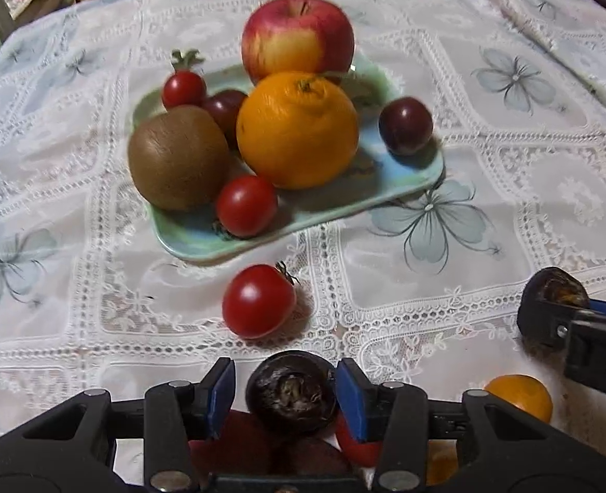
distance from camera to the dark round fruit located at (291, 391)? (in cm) Approx. 14.6 centimeters
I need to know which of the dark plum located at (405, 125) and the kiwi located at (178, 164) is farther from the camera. The dark plum
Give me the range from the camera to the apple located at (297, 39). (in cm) Approx. 20.9 centimeters
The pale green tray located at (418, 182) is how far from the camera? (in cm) Approx. 23.9 centimeters
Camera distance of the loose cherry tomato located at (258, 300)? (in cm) Approx. 17.9 centimeters
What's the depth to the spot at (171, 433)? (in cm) Approx. 7.2 centimeters
